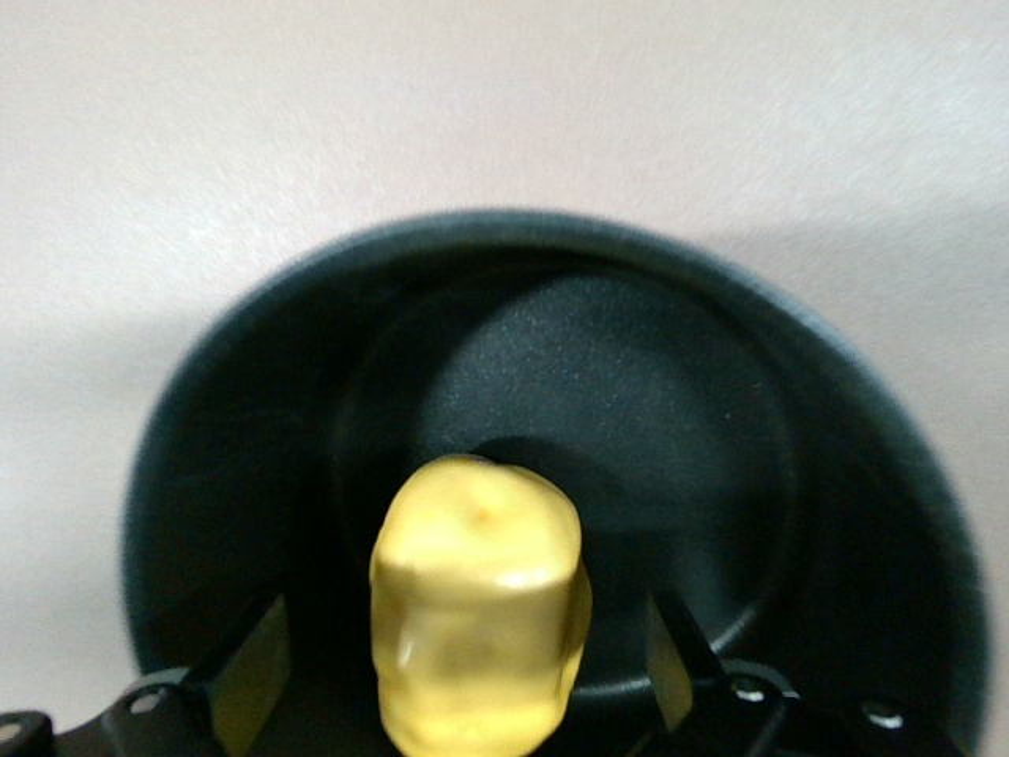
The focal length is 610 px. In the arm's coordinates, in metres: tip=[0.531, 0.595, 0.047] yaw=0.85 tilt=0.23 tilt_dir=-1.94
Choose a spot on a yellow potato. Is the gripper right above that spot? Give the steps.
Yellow potato: pixel (481, 623)
Going straight down, the gripper lands at: (468, 603)
Offset right in the image: about 0.007 m
Offset up in the image: about 0.004 m
Image right, in the arm's axes = (cos(yaw), sin(yaw)) = (cos(0.85), sin(0.85)) = (0.660, 0.751)
Image up, in the arm's axes = (-sin(yaw), cos(yaw)) = (-0.751, 0.660)
Move = offset right * image right + offset up * image up = 0.007 * (0.660, 0.751) + 0.004 * (-0.751, 0.660) = (0.002, 0.008) m
Target = tip + move = (0.531, 0.595) + (0.002, 0.008) = (0.533, 0.603) m
Distance to move = sqrt(0.002^2 + 0.008^2) = 0.008 m
Lined up (within 0.02 m)? 0.008 < 0.02, so yes
